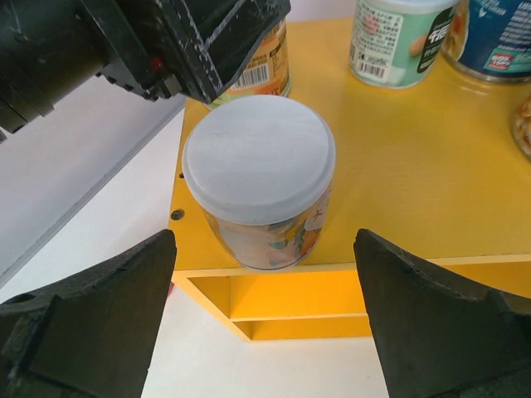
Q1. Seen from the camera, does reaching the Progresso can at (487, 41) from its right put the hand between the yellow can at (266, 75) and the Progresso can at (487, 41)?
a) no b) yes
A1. a) no

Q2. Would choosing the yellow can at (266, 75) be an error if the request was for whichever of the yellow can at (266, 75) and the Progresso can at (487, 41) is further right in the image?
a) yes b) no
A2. a) yes

